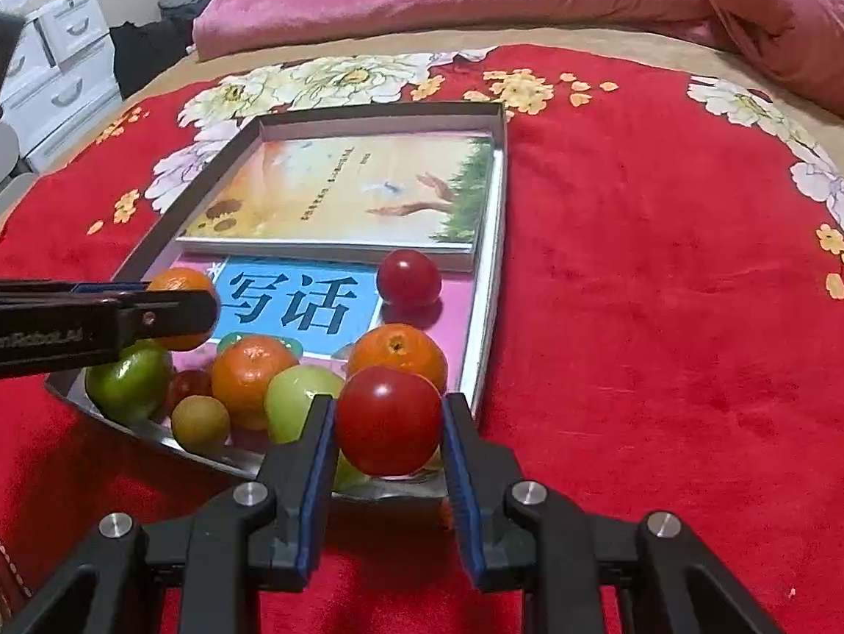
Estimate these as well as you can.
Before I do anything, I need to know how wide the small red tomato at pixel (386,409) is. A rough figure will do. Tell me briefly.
It's about 3 cm across.

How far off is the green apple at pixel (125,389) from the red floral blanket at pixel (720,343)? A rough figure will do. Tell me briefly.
I get 29 cm.

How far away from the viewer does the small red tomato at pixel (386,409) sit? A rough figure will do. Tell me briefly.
Maybe 11 cm.

